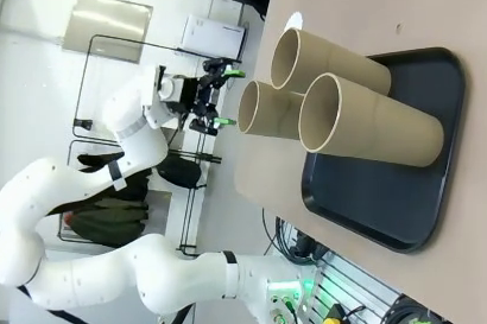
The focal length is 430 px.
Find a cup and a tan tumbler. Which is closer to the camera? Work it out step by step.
Cup: pixel (269, 110), depth ≈ 62.4 cm
Tan tumbler: pixel (348, 120), depth ≈ 41.2 cm
Comparison: 41.2 < 62.4
Closer to the camera: tan tumbler
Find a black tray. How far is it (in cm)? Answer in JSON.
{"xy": [387, 203], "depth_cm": 57.1}
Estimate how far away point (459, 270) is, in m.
0.445
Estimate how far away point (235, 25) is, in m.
4.171
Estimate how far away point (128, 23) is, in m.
3.813
